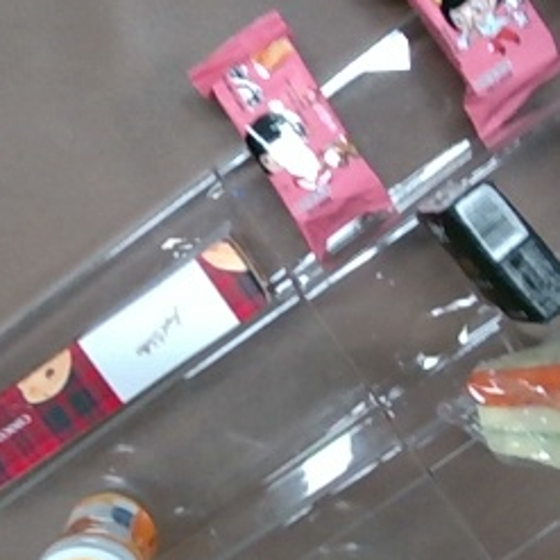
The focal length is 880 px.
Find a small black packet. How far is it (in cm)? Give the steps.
Pixel: (481, 230)
Endpoints: (449, 191), (553, 316)
Size in the image = √((553 - 449)² + (316 - 191)²) = 163 px
Real size ≈ 7.6 cm
Distance = focal length × real size / size in the image = 880 × 7.6 / 163 = 41.0 cm
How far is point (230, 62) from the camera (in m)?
0.467
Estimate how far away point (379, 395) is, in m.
0.557
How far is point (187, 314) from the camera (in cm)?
44.2
